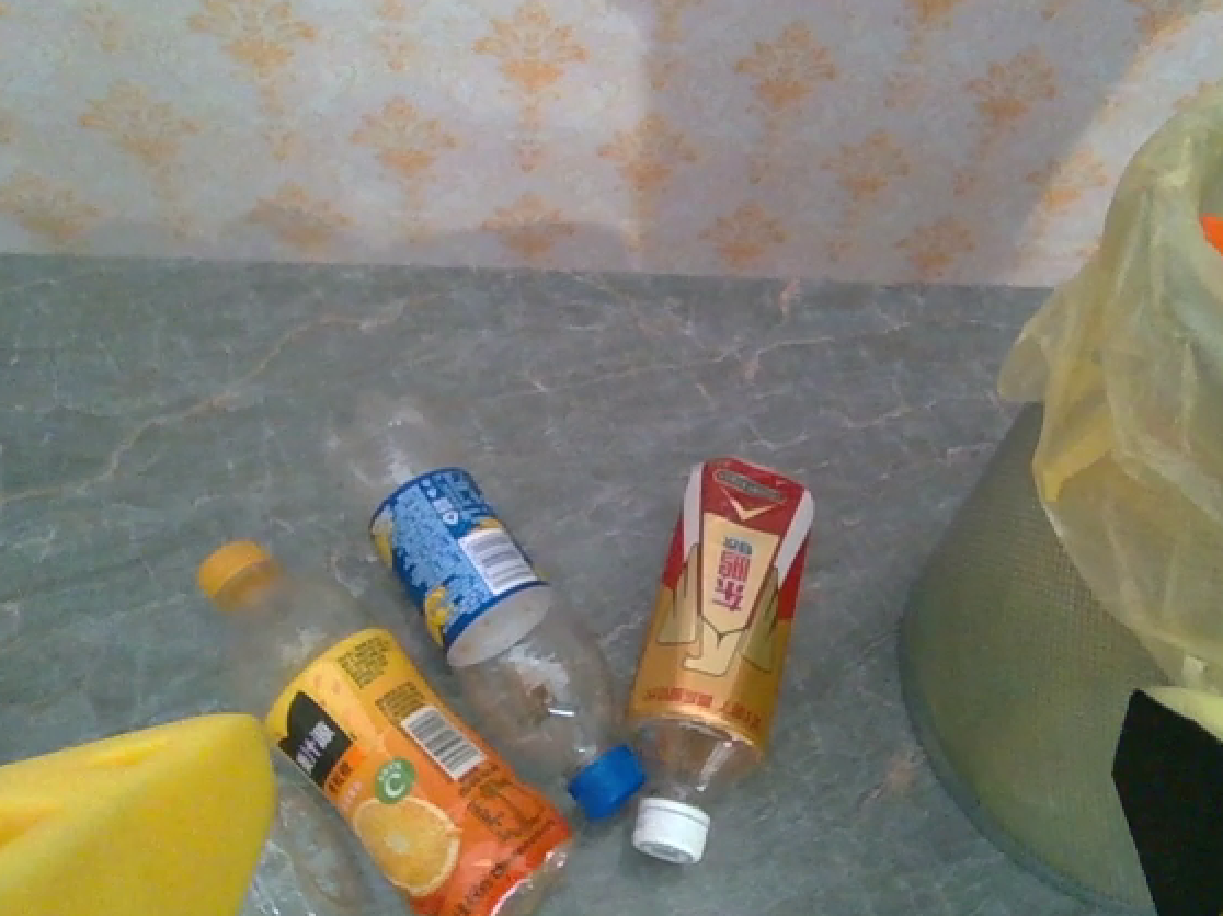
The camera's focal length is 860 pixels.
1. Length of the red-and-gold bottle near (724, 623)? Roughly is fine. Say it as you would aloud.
seven inches
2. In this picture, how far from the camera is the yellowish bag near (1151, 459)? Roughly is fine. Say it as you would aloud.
nine inches
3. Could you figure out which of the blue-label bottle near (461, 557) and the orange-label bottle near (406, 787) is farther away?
the blue-label bottle
